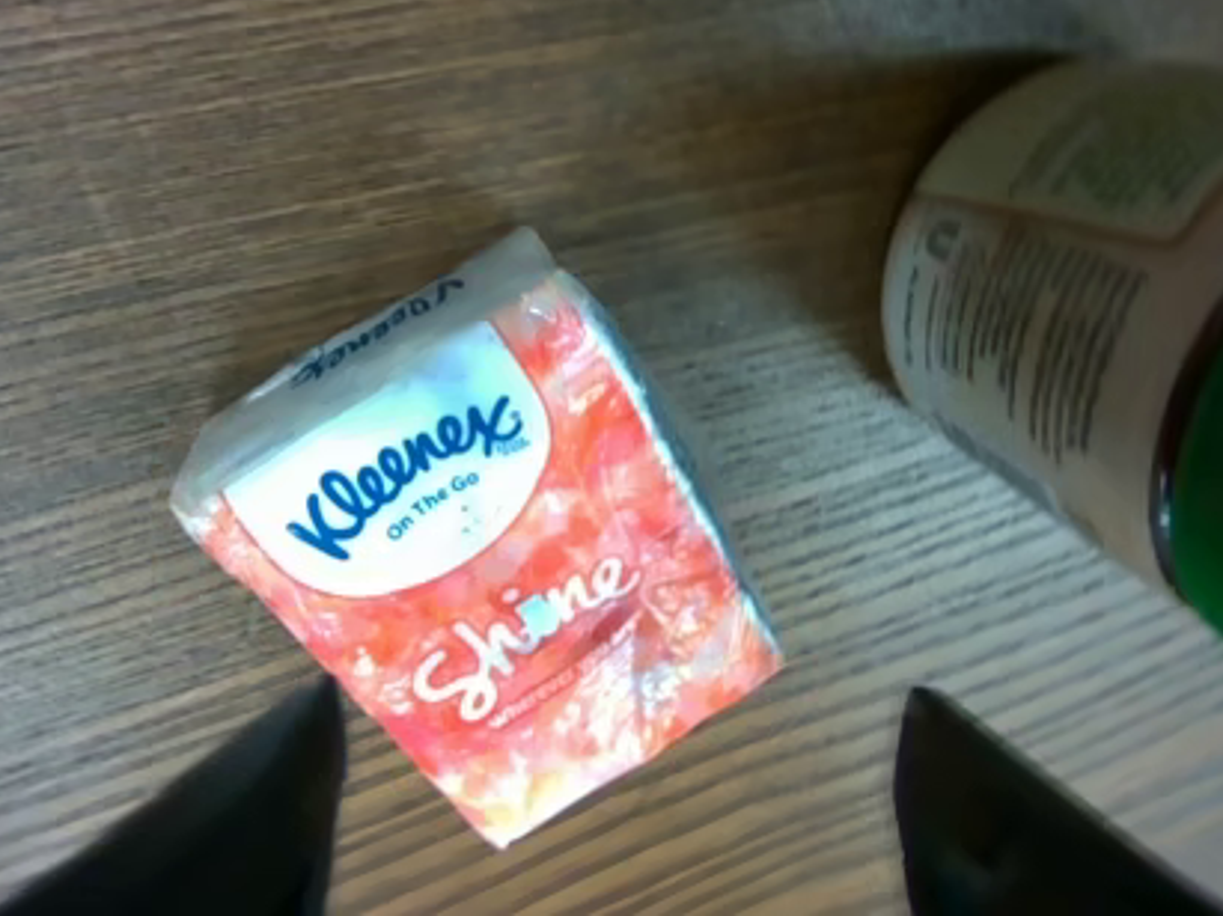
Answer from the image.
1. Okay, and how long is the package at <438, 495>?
76 mm
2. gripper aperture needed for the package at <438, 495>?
52 mm
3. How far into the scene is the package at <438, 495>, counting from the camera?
116 mm
